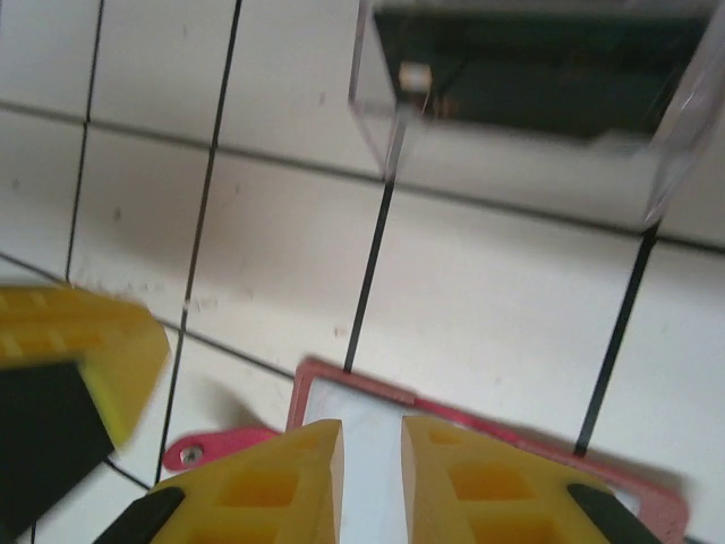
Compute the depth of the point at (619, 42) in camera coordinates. 4.6 in
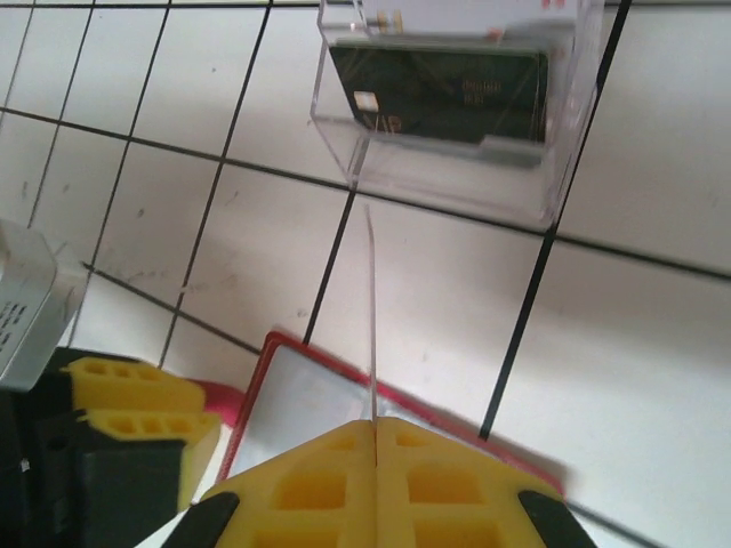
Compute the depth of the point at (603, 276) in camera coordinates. 7.0 in
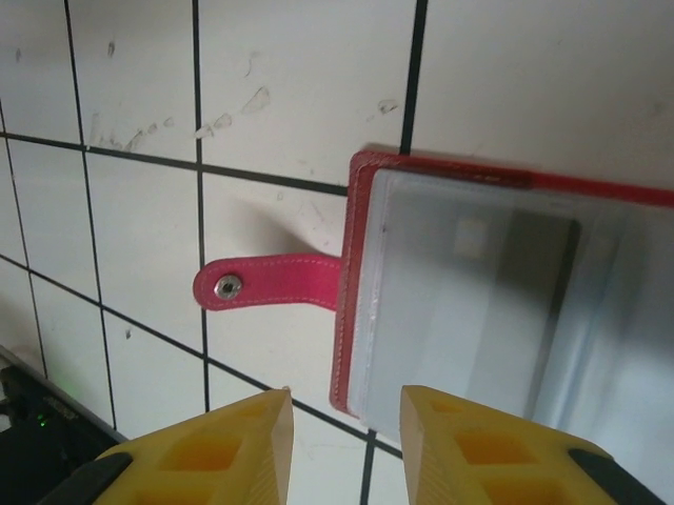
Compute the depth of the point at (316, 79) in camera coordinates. 5.8 in
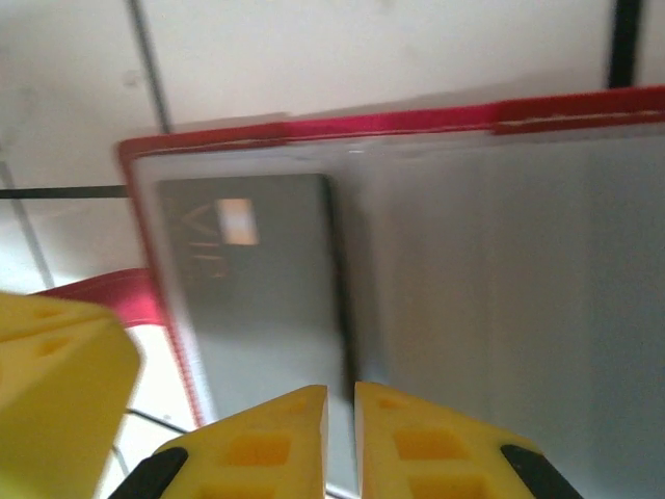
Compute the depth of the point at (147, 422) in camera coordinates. 7.1 in
